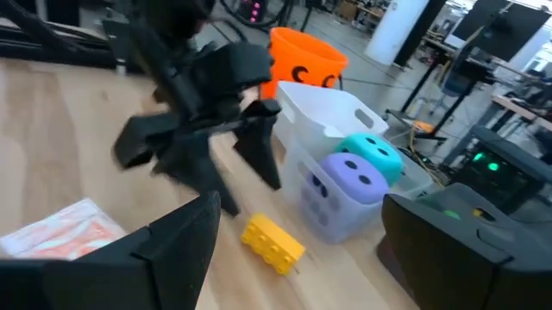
How far should you strafe to line up with the purple die seen at (357,176)?
A) left by 9 centimeters
B) right by 9 centimeters
=> B
Report the distance the purple die seen at (357,176) lies ahead of the fingertips along the gripper's heading.
A) 12 centimeters
B) 21 centimeters
=> B
